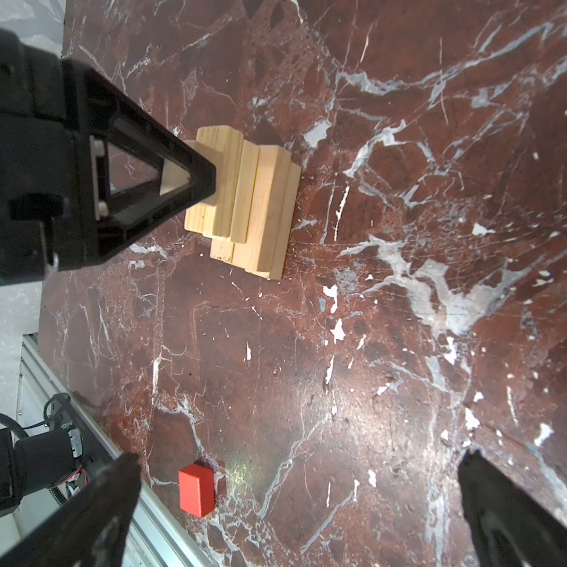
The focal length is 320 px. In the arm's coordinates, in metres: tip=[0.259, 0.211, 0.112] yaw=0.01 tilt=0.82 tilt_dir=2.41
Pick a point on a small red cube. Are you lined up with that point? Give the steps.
Small red cube: pixel (196, 477)
Spot straight below the gripper: (411, 390)
Gap right in the image ≈ -0.176 m
Gap up in the image ≈ -0.091 m
Image right, in the arm's axes = (cos(yaw), sin(yaw)) = (cos(0.01), sin(0.01)) = (1.000, 0.010)
Image up, in the arm's axes = (-sin(yaw), cos(yaw)) = (-0.010, 1.000)
Move = gap right × image right + gap up × image up = -0.176 × (1.000, 0.010) + (-0.091) × (-0.010, 1.000) = (-0.175, -0.093) m
Target = tip + move = (0.259, 0.211) + (-0.175, -0.093) = (0.084, 0.118) m
Distance to move = √((-0.175)² + (-0.093)²) = 0.198 m
Lined up (within 0.02 m)? 0.198 ≥ 0.02, so no
